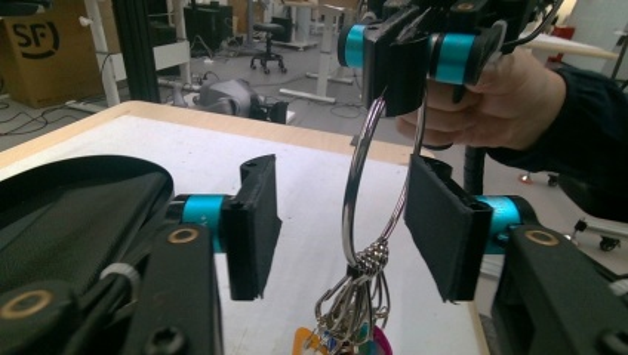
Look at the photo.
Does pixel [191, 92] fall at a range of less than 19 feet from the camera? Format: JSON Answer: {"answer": true}
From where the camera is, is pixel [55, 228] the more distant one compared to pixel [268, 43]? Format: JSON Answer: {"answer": false}
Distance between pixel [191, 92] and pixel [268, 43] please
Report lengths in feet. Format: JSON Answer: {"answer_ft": 4.8}
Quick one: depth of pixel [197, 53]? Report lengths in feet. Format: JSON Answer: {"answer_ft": 11.6}
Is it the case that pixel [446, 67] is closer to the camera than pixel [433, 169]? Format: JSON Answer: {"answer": false}
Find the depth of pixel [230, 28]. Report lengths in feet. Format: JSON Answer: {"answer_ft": 13.7}
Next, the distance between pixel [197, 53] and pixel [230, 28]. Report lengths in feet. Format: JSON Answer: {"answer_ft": 2.9}
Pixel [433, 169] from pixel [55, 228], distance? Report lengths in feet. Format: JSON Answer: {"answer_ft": 0.9}
